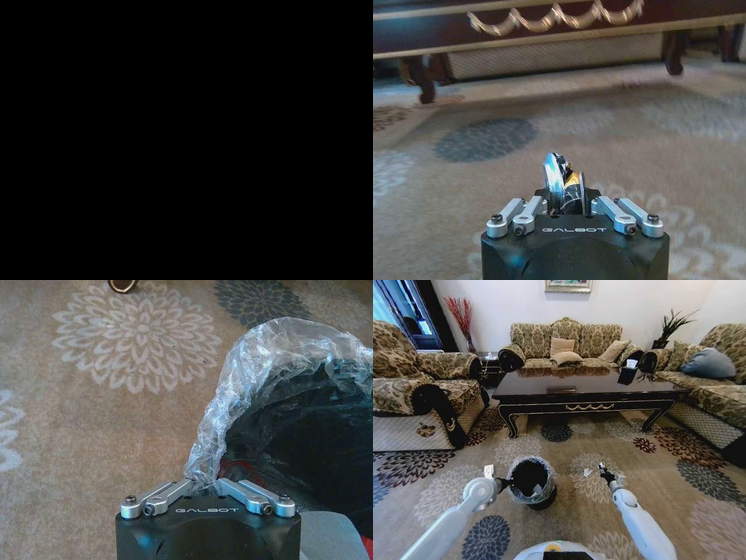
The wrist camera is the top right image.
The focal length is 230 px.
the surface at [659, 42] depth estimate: 183 cm
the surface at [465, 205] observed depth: 52 cm
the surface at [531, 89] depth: 146 cm
